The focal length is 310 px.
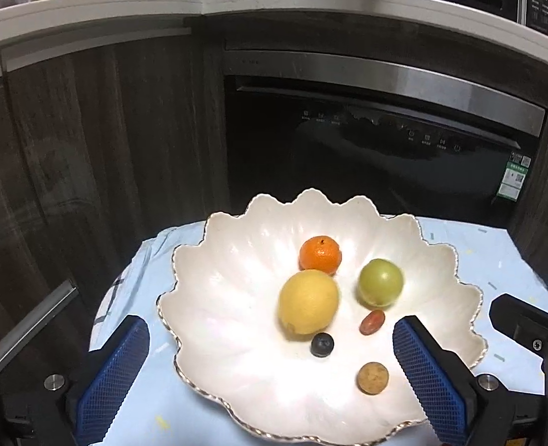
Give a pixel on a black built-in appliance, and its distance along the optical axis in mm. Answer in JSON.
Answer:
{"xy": [375, 142], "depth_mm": 497}

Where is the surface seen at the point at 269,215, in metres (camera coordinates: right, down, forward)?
(-0.005, -0.008, 0.346)

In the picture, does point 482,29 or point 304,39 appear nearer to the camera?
point 482,29

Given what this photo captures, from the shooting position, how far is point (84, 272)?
16.36 inches

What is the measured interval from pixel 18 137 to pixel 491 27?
63.4cm

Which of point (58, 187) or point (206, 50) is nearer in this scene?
point (58, 187)

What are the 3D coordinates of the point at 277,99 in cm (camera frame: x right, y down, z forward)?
(0.6, -22.5, 52.8)

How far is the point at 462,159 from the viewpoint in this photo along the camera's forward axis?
438 mm

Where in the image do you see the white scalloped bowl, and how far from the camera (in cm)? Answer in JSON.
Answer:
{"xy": [223, 242], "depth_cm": 31.1}

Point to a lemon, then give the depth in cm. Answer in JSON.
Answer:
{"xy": [308, 302], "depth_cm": 24.6}

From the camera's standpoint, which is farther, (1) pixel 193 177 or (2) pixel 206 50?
(1) pixel 193 177

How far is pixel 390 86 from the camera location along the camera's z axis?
1.418ft

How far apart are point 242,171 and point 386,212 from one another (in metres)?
0.308

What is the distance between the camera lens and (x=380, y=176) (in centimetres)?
52.7

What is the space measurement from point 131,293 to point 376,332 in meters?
0.255

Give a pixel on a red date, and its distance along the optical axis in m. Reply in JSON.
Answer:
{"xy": [373, 323], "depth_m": 0.267}

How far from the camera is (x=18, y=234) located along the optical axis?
0.962 feet

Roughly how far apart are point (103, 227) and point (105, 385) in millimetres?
432

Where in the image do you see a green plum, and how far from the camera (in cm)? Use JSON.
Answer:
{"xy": [380, 282], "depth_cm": 27.8}

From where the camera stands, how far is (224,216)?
320 millimetres

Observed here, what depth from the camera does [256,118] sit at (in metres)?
0.568

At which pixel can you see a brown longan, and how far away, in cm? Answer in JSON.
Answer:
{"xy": [373, 379], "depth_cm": 21.1}

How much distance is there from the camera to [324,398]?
0.218 meters
